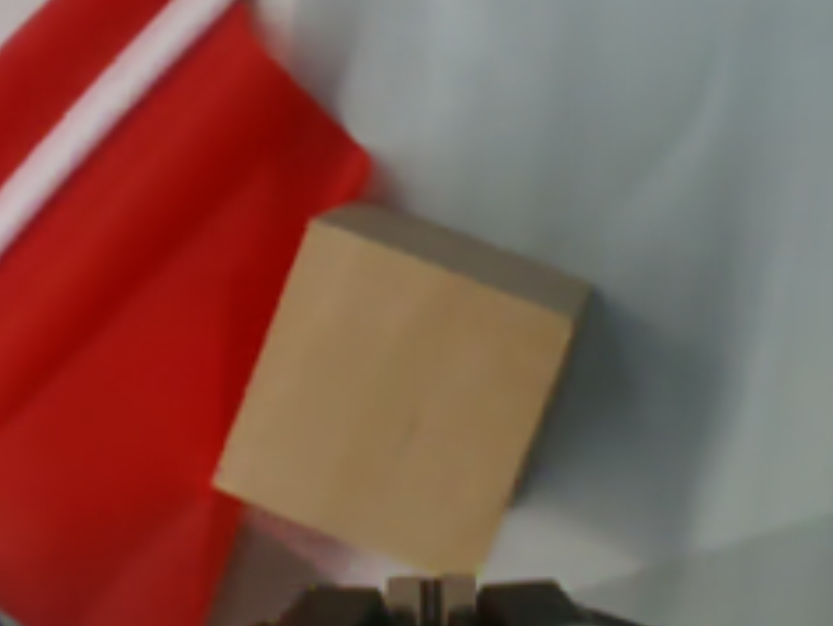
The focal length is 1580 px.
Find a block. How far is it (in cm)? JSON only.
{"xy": [421, 330], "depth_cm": 31.5}
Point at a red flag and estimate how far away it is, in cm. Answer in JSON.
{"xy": [40, 449], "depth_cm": 37.7}
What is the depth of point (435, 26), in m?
0.370
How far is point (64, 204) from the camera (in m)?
0.377
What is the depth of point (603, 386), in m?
0.371
